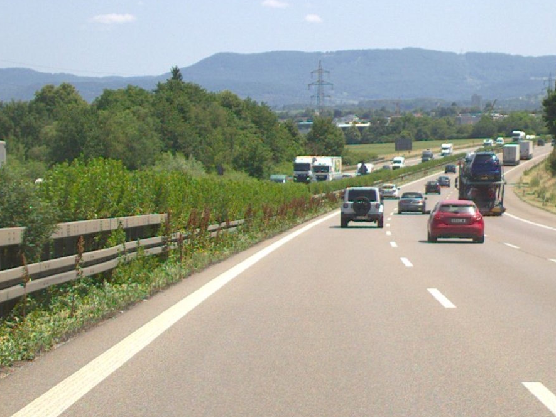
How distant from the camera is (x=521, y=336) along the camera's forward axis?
23.7 m

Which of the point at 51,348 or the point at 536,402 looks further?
the point at 51,348

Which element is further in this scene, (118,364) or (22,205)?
(22,205)

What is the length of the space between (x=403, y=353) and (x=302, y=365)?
177 centimetres

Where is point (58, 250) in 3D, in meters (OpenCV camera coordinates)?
(-2.53, 0.49, 24.91)

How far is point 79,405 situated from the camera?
15.6 meters

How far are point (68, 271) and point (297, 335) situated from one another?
336cm

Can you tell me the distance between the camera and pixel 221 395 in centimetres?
1649

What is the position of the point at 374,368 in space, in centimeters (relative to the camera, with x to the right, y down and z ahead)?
(85, 141, 1904)

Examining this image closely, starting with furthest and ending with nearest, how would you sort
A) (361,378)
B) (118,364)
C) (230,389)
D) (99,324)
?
(99,324)
(118,364)
(361,378)
(230,389)

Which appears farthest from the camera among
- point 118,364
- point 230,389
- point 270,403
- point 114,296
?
point 114,296

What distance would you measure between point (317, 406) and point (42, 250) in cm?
927

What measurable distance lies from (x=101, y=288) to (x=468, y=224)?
133 feet

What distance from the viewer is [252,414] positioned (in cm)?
1514

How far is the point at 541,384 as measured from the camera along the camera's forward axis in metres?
17.6

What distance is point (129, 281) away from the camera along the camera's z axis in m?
32.2

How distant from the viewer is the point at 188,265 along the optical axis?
122 feet

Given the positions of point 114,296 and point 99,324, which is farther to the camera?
point 114,296

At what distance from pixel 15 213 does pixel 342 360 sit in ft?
18.6

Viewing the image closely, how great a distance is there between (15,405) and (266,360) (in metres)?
4.51

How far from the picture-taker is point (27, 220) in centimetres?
2416

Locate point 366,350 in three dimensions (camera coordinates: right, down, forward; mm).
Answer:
(879, 1400, 21411)

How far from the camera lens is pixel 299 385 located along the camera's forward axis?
17.3m
